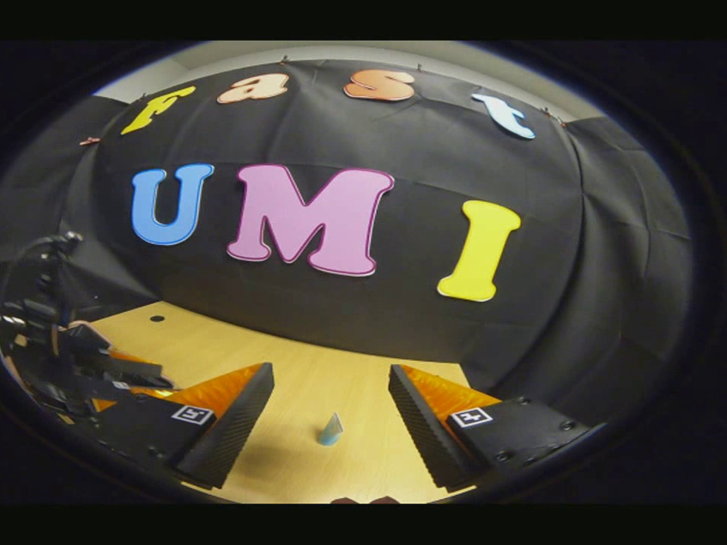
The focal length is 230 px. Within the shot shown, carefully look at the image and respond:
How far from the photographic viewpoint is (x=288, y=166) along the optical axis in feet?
1.52

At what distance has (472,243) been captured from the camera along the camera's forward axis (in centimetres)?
50.7

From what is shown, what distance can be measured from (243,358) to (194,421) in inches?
21.68

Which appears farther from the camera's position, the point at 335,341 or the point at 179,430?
the point at 335,341

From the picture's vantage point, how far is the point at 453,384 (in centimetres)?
10.9

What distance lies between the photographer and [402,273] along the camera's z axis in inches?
21.20

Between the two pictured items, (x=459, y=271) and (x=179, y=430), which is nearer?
(x=179, y=430)

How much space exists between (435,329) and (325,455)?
0.45 m

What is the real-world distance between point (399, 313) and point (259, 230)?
422mm

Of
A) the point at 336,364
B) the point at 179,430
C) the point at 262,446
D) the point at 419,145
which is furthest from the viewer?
the point at 336,364

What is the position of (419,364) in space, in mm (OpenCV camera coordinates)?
(174, 301, 613)

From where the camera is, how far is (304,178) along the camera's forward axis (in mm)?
474

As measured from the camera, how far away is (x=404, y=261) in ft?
1.74

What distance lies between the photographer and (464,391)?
98mm

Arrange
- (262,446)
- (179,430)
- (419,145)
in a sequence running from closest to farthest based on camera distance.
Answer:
(179,430) → (262,446) → (419,145)

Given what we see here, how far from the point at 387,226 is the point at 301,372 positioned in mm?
445

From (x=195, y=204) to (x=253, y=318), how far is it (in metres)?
0.42

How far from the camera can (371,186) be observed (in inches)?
18.81

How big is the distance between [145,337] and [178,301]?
0.21m

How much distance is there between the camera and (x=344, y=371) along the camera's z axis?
54.8 centimetres

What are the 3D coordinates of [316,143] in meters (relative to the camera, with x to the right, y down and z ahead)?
(-0.096, -0.352, 0.448)

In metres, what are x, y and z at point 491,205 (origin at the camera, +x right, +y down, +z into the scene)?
(0.326, -0.195, 0.475)

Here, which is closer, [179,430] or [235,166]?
[179,430]
